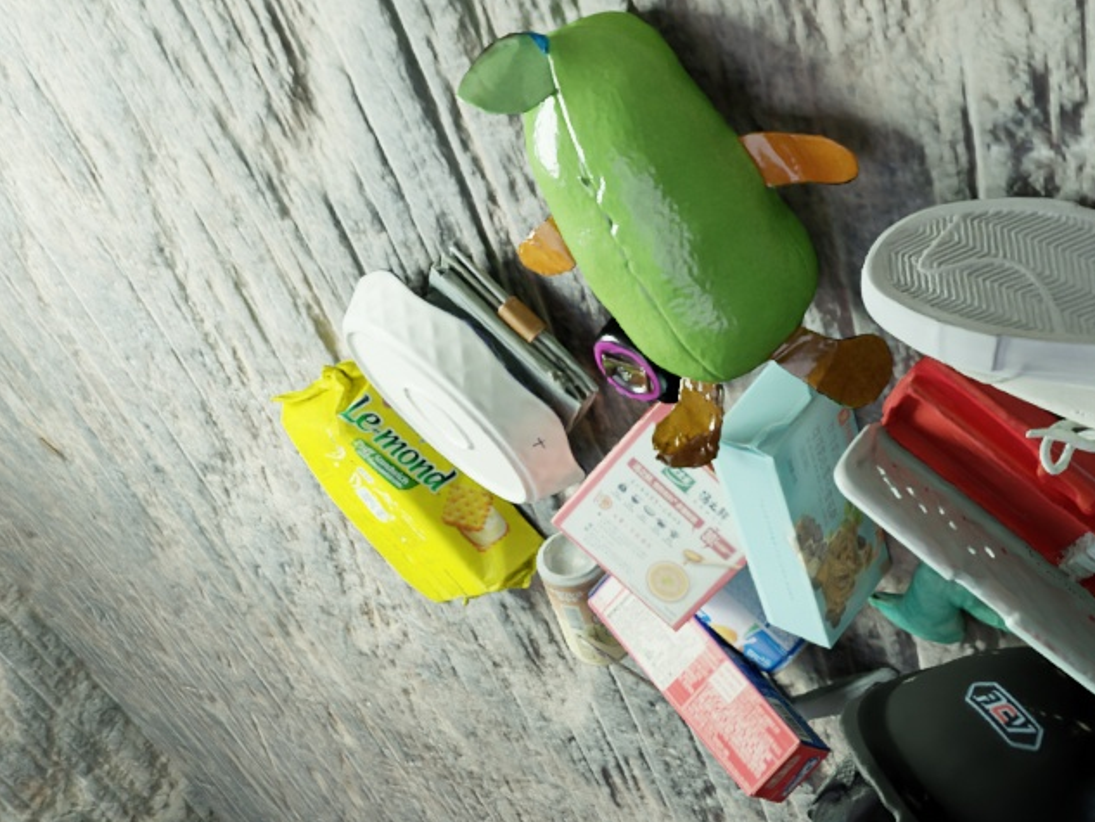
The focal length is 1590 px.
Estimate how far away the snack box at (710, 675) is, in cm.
113.7
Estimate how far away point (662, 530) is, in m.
1.015
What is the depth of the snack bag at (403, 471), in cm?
131.3
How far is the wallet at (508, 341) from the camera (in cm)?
104.8
